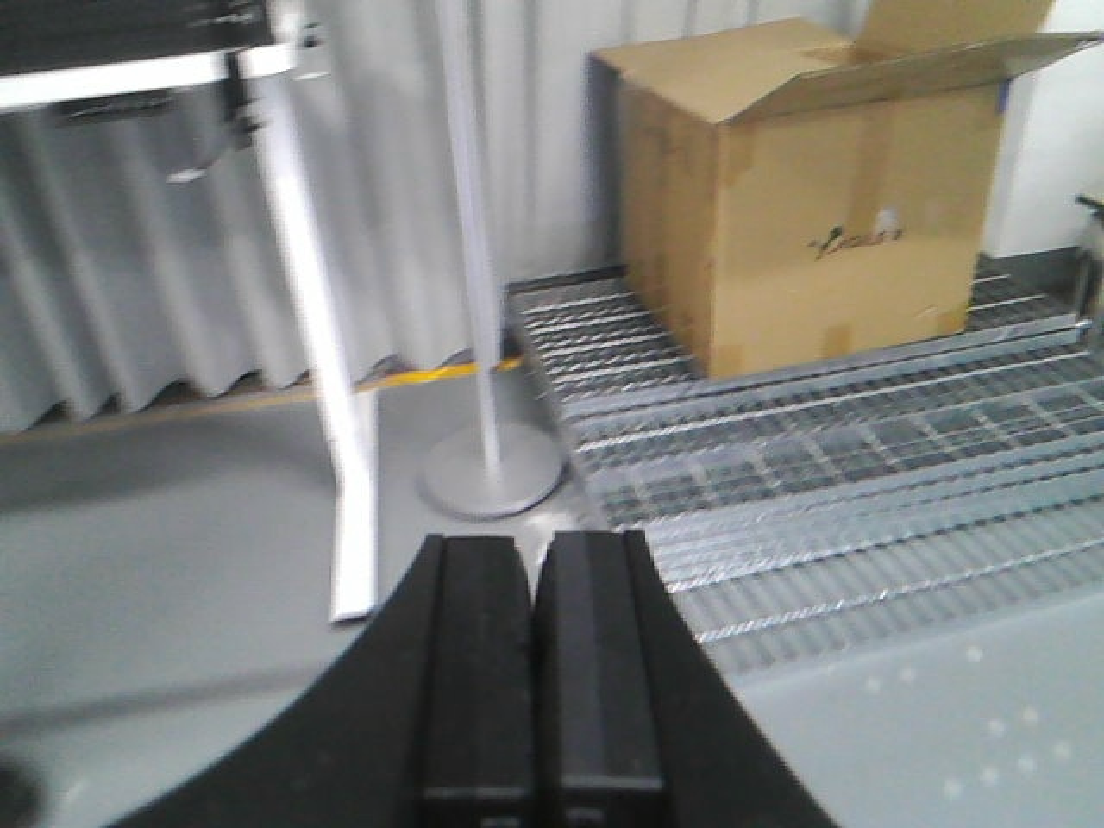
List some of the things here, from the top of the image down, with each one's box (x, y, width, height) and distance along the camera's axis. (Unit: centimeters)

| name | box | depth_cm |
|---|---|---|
| cardboard box | [597, 0, 502, 376] | 133.6 |
| gray corrugated curtain | [0, 0, 866, 431] | 178.4 |
| white pole stand | [423, 0, 139, 519] | 161.3 |
| white table frame | [0, 5, 378, 616] | 151.3 |
| metal wire rack | [511, 266, 593, 407] | 133.3 |

